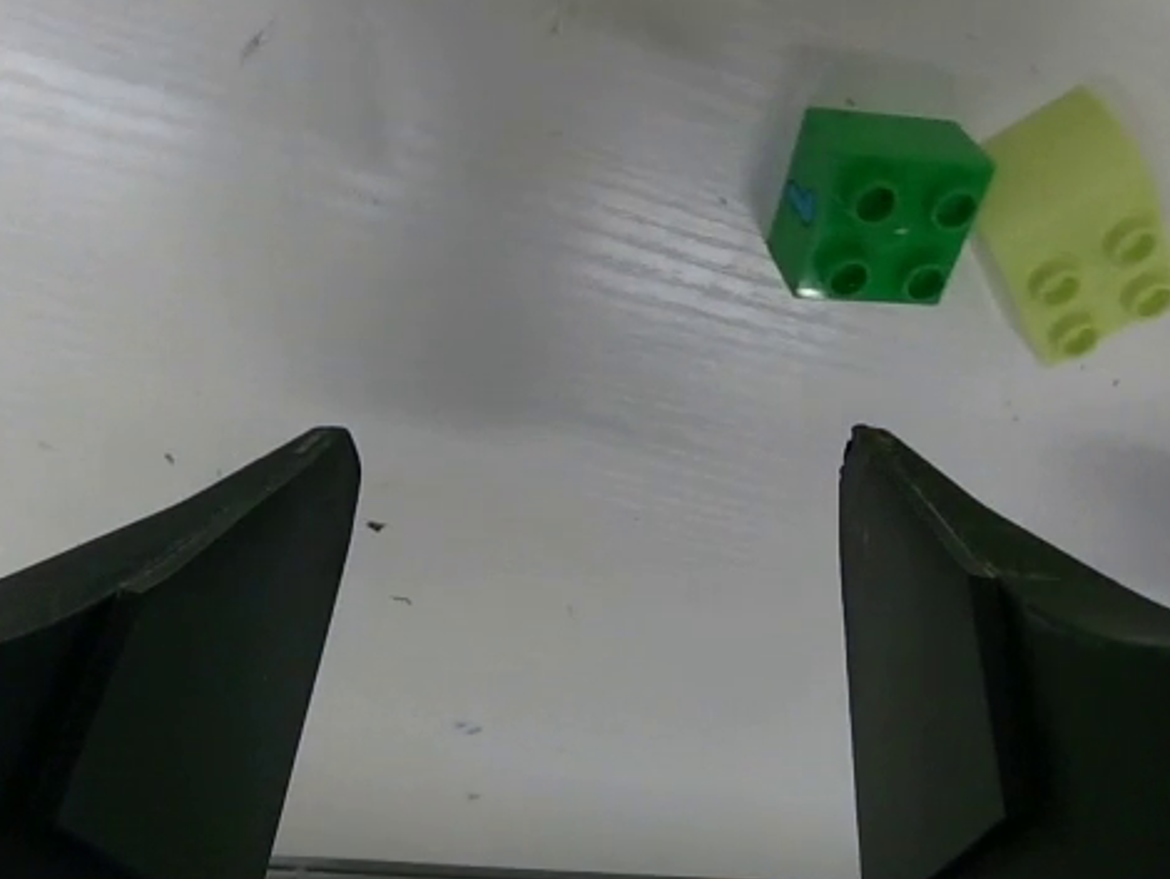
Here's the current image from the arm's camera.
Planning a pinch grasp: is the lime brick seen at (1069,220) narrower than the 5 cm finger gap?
Yes.

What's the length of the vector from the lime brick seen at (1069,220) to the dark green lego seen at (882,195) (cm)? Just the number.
4.2

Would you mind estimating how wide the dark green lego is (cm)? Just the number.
3.6

